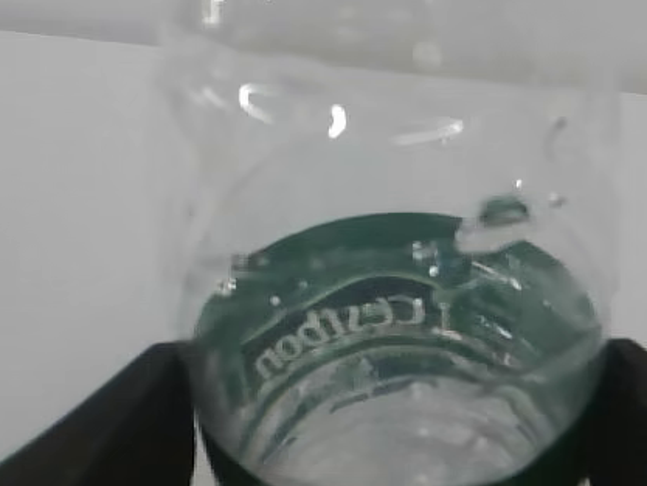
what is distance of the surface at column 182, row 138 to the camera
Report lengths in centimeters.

35.5 cm.

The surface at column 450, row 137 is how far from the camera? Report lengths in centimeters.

33.9 cm.

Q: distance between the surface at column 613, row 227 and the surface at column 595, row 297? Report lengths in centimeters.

4.3 cm.

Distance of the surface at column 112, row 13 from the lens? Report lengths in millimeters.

481 mm.

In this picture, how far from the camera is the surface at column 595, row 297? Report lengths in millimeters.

235 mm.

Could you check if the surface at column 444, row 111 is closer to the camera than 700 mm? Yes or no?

Yes.

